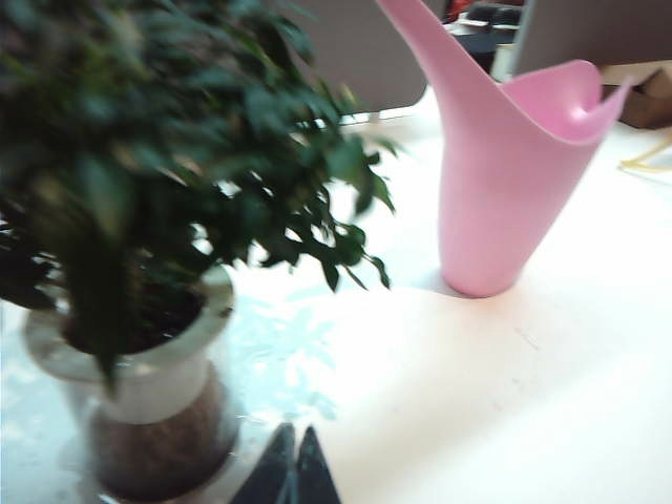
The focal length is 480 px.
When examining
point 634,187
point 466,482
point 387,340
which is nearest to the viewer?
point 466,482

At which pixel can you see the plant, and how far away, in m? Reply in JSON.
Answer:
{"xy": [147, 398], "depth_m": 0.262}

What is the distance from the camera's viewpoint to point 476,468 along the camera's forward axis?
0.349m

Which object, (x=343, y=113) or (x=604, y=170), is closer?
(x=343, y=113)

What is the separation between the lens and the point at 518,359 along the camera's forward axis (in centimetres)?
43.6

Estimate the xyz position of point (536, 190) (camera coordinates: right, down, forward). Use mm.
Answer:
(157, -52, 394)

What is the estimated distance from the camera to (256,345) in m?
0.428

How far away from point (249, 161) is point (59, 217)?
0.053 m

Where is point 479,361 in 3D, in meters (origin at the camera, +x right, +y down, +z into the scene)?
(0.121, 0.098, 0.430)

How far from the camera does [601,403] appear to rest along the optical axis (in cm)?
40.2

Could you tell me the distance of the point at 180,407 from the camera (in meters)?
0.286

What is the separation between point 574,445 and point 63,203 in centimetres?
39.5

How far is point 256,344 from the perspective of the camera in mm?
429

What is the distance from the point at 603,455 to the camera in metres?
0.364

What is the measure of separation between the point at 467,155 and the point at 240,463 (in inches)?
11.39

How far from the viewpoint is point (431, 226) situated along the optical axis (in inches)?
23.72

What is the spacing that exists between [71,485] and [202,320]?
0.548 ft

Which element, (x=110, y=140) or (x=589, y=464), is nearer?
(x=110, y=140)

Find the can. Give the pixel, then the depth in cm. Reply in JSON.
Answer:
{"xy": [505, 180], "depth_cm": 38.8}
